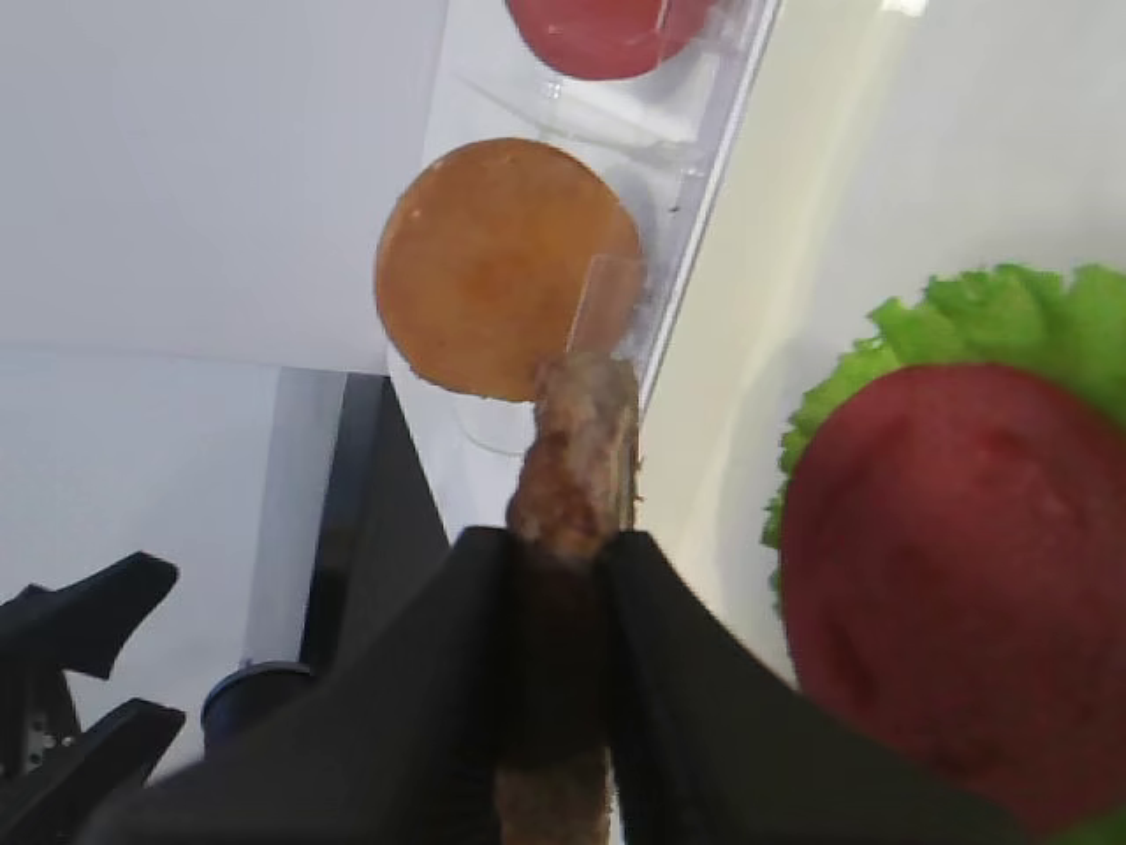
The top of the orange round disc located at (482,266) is 8.8 centimeters above the table.
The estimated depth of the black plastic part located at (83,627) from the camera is 36.7 centimeters.
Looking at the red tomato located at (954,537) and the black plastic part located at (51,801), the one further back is the black plastic part.
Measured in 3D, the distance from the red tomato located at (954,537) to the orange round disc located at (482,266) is 19.0 centimeters.
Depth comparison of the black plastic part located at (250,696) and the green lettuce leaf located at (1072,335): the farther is the black plastic part.
